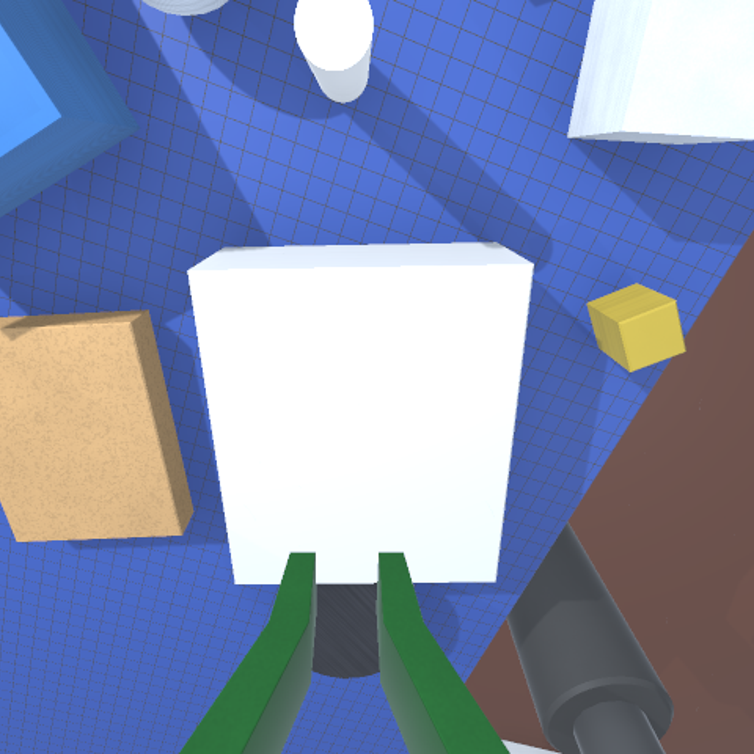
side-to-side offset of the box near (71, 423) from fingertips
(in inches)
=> 5.5 inches to the left.
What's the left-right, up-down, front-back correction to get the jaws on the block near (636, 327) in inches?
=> 4.9 inches to the right; 0.7 inches up; 4.9 inches forward.
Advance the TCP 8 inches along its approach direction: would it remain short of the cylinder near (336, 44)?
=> No.
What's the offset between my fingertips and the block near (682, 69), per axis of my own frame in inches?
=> 4.4 inches to the right; 4.4 inches up; 4.3 inches forward.
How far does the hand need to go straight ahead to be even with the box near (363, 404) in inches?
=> 4.1 inches.
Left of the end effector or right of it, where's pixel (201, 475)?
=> Left.
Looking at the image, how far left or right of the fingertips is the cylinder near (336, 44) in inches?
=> 0.1 inches to the left.
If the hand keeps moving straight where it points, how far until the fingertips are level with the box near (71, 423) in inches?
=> 5.5 inches.
